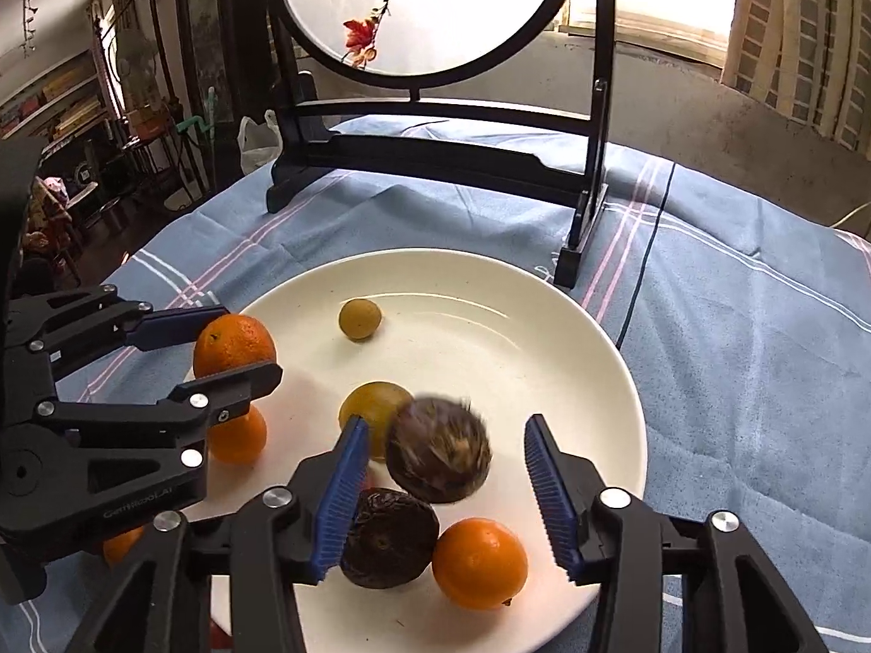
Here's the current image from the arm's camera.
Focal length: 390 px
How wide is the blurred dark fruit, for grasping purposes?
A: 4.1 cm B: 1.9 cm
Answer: A
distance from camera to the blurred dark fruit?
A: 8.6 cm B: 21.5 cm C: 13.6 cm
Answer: C
